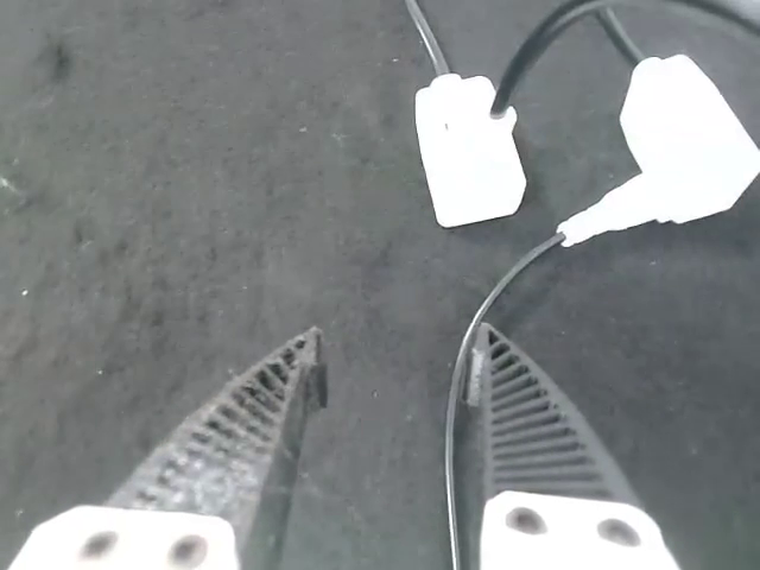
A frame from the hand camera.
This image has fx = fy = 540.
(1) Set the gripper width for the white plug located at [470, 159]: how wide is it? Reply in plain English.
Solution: Side to side, the width of the white plug located at [470, 159] is about 33 mm.
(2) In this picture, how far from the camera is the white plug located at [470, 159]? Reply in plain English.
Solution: The white plug located at [470, 159] is at a depth of 181 mm.
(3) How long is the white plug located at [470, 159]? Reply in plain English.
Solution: Taking its longest dimension, the white plug located at [470, 159] measures about 49 mm.
